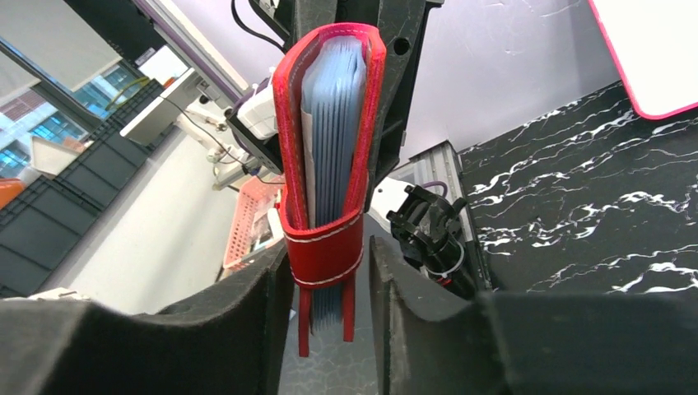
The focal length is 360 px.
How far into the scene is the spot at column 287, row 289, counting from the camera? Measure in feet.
0.4 ft
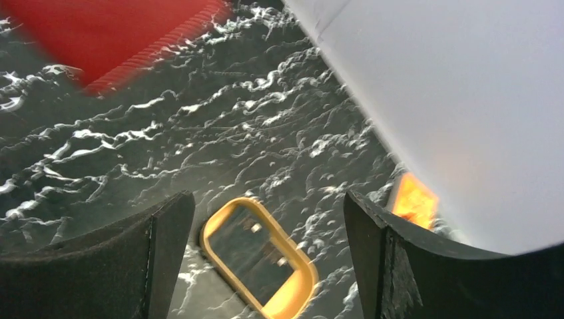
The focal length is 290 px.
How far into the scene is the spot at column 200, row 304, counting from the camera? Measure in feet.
1.3 ft
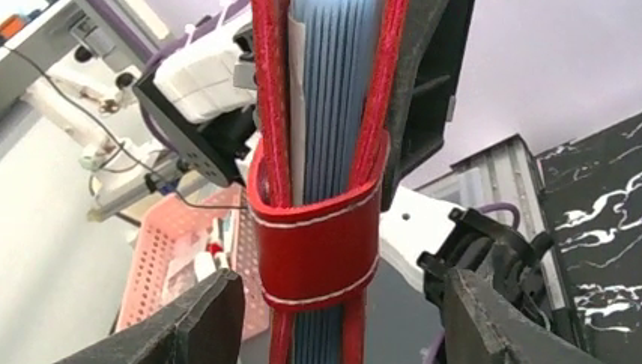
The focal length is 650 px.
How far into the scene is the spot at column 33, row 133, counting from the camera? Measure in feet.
9.5 ft
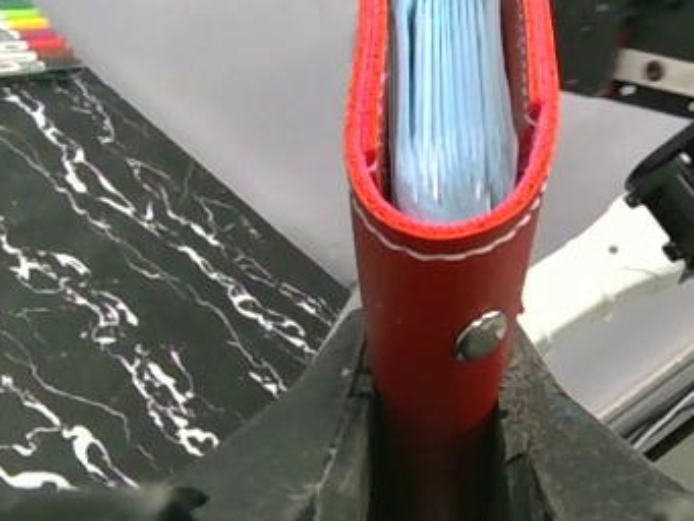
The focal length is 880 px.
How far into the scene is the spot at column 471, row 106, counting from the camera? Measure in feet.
0.3 ft
